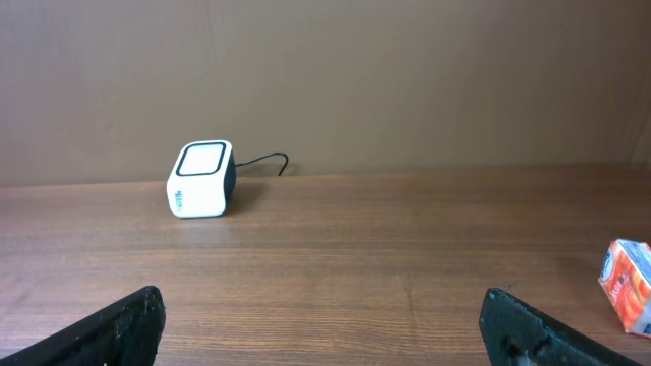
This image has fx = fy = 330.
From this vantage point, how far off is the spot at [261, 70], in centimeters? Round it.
Looks like 58 centimeters.

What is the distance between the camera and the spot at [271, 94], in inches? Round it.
It's 23 inches away.

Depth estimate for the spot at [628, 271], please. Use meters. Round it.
Around 0.29 meters.

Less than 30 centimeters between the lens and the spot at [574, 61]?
no

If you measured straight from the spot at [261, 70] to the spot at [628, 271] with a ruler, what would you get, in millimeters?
Around 551 millimeters, point to point.

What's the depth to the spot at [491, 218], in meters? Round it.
It's 0.46 meters away.

